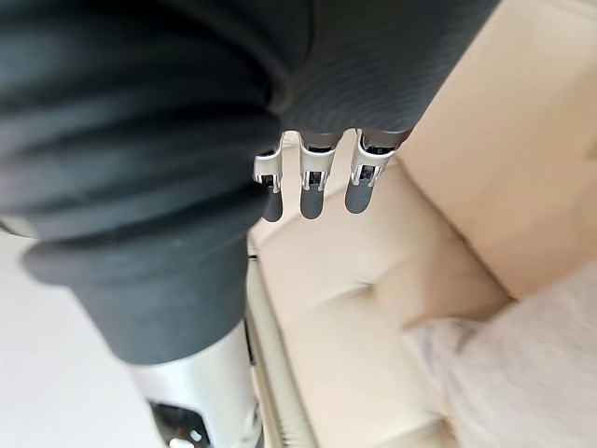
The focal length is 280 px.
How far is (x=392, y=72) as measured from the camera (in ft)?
0.209

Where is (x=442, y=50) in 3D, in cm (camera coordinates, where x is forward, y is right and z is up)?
(6.0, 3.3, 4.0)

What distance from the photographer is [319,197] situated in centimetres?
18.7

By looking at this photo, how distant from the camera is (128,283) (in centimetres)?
5.1

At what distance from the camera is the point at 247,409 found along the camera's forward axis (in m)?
0.074

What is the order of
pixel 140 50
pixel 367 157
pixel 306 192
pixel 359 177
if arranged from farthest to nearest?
pixel 306 192 → pixel 359 177 → pixel 367 157 → pixel 140 50

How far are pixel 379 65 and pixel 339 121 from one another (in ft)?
0.069

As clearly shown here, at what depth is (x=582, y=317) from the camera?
0.600 ft

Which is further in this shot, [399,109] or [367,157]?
[367,157]

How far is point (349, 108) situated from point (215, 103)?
0.140ft

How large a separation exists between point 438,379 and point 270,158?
38.5 centimetres

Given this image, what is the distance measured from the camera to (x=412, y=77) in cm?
6.6

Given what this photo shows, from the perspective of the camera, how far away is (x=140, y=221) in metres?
0.048

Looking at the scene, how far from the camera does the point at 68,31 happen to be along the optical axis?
0.033 meters

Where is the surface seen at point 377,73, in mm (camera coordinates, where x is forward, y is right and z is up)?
(63, 19, 36)

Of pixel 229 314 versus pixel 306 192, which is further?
pixel 306 192

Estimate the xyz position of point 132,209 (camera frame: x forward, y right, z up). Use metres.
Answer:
(0.046, -0.026, 0.004)

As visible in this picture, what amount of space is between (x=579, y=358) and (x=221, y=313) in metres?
0.237

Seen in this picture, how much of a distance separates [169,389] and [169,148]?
0.051 m

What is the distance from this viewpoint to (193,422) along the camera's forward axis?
0.215 ft

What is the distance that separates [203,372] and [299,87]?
68mm

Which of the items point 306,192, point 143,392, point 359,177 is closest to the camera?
point 143,392

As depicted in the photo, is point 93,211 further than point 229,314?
No
